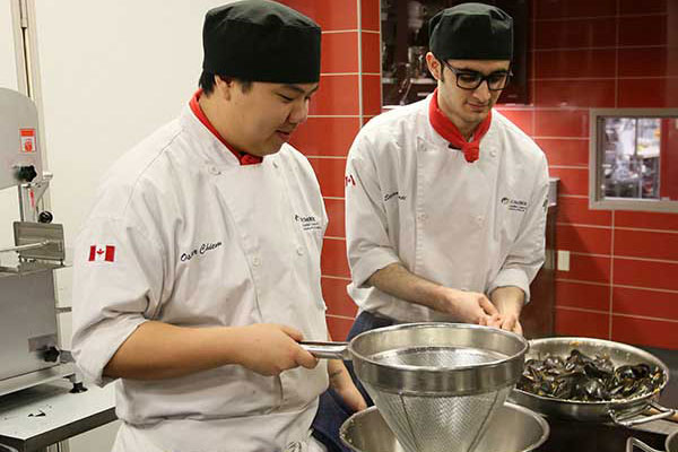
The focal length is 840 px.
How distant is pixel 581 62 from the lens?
16.5 feet

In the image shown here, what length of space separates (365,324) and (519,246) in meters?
0.52

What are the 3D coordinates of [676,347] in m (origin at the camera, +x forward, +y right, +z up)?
(4.89, 1.97, -0.71)

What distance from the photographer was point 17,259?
2531 millimetres

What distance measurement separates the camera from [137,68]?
11.2 ft

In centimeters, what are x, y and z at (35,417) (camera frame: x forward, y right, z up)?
(240, -87, -55)

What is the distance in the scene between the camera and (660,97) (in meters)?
4.79

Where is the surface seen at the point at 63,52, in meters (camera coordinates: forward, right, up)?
(3.09, -1.02, 0.64)

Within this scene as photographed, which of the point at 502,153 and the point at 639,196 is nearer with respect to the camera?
the point at 502,153

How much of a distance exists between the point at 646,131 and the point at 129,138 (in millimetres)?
3115

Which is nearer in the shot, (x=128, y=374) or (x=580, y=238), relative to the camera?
(x=128, y=374)

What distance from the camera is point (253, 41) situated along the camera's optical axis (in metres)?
1.48

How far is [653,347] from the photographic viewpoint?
196 inches

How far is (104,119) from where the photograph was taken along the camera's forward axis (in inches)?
128

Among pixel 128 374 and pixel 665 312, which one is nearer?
pixel 128 374

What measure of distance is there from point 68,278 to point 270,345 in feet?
6.31

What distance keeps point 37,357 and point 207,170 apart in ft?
4.09

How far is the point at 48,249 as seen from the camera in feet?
8.05

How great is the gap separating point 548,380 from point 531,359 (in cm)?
18

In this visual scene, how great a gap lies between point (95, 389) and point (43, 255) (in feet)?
1.55

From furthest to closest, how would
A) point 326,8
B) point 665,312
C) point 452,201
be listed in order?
1. point 665,312
2. point 326,8
3. point 452,201

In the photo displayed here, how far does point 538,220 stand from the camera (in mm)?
2504

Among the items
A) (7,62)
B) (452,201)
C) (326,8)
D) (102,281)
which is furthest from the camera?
(326,8)
